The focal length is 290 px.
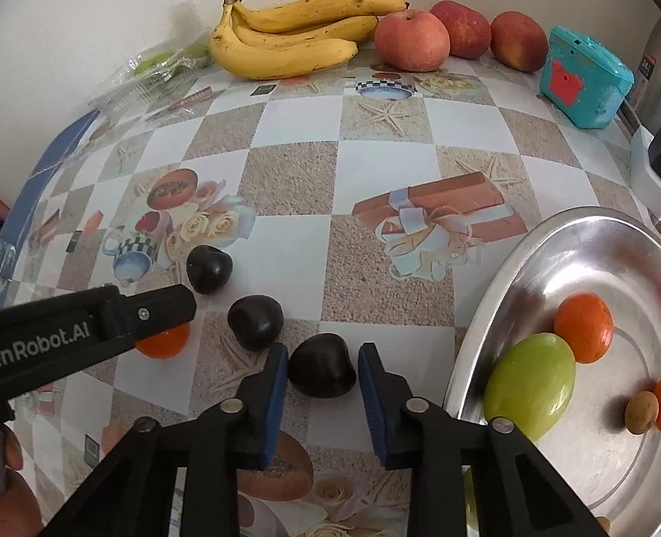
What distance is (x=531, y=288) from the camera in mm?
116

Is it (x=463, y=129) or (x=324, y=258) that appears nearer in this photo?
(x=324, y=258)

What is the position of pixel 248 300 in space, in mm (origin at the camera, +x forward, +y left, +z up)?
(133, 39, -15)

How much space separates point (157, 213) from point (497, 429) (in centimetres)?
23.9

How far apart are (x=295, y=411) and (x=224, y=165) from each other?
0.174m

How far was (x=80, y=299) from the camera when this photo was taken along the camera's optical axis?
7.3 centimetres

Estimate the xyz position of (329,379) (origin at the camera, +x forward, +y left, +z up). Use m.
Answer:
(0.114, 0.000, -0.046)

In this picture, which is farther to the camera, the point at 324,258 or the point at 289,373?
the point at 324,258

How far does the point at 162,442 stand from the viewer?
59 mm

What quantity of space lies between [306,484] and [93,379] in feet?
0.533

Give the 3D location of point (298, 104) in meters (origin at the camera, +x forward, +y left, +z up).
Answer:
(0.213, 0.025, 0.137)

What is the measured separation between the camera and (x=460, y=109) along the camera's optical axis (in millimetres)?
191

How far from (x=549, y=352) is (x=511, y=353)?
1.7cm

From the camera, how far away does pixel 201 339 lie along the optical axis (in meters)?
0.145

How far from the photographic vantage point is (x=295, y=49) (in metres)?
0.217

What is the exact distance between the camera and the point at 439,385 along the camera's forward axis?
119 mm

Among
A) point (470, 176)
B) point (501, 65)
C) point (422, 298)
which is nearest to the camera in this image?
point (422, 298)

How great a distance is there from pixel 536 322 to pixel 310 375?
115 mm

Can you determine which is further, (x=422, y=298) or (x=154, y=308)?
(x=422, y=298)

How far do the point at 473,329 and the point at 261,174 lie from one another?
160 millimetres

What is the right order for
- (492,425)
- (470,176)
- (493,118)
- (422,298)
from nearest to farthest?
(492,425) < (422,298) < (470,176) < (493,118)

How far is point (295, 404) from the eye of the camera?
126 mm

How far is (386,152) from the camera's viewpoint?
178 millimetres
